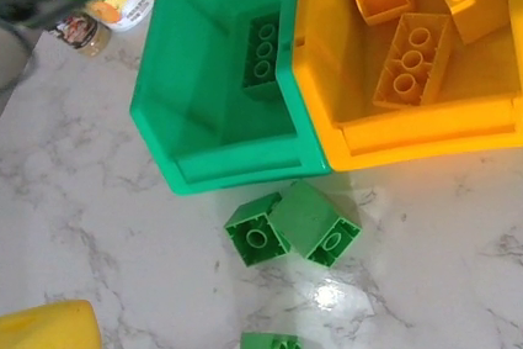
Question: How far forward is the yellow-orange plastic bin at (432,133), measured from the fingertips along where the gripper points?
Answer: 6.4 in

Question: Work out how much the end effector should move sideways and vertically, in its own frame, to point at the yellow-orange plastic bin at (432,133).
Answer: right by 1.9 in and down by 1.2 in

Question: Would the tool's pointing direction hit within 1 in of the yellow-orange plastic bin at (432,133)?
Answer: no

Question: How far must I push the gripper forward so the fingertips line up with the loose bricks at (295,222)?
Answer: 6.5 in

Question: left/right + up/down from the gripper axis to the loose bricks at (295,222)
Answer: left by 0.9 in and down by 3.4 in

